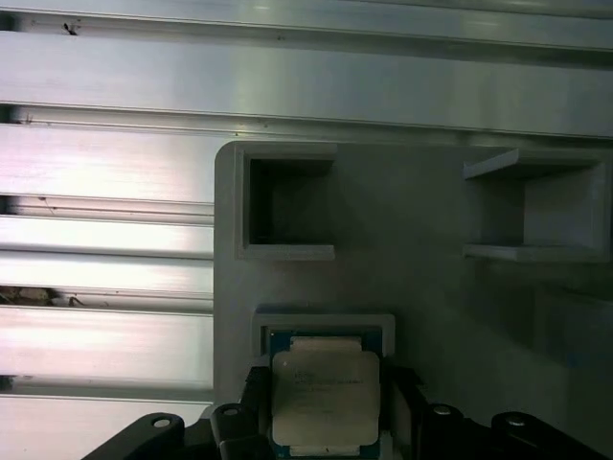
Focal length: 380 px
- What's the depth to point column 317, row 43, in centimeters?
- 16.7 cm
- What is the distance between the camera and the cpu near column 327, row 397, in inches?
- 5.9 in
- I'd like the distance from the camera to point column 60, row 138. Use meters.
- 0.165 m
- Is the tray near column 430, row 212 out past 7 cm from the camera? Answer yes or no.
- Yes
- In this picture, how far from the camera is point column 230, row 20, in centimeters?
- 16.5 cm
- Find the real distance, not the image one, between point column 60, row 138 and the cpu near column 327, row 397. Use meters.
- 0.158 m
